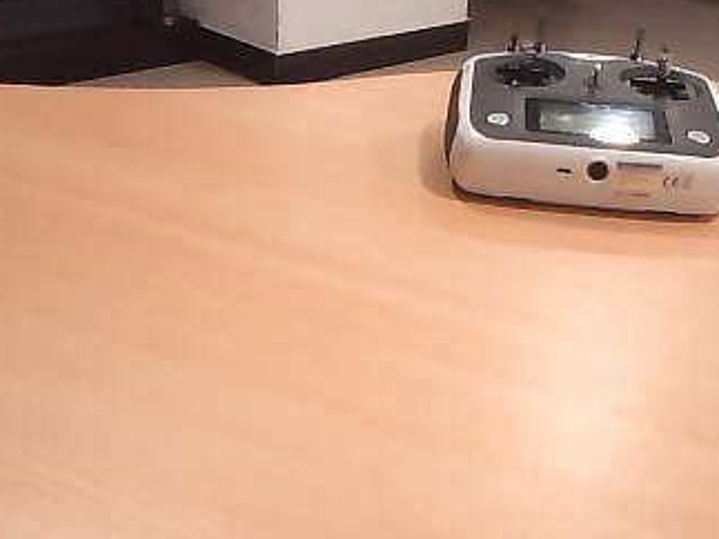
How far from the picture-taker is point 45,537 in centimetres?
32.8

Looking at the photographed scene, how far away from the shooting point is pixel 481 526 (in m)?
0.339

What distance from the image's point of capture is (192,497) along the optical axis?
0.348 metres

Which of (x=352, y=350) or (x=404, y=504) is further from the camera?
(x=352, y=350)

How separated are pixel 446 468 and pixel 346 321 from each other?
11.6cm

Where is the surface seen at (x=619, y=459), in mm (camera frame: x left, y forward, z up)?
(-99, 377, -72)

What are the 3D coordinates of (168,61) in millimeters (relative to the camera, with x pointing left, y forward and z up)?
(692, 3773, 753)

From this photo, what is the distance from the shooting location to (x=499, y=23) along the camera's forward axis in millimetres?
4515

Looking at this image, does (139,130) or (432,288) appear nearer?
(432,288)

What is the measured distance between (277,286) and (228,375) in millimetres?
84

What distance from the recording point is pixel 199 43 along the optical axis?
3.795 meters

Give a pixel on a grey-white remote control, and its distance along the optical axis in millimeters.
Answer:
(591, 130), 594 millimeters

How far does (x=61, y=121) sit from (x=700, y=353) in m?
0.448

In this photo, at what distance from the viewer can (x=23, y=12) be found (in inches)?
134.23

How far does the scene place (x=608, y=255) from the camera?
1.783 ft

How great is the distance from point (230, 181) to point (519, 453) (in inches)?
11.74

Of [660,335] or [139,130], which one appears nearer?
[660,335]

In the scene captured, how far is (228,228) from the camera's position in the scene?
21.74 inches
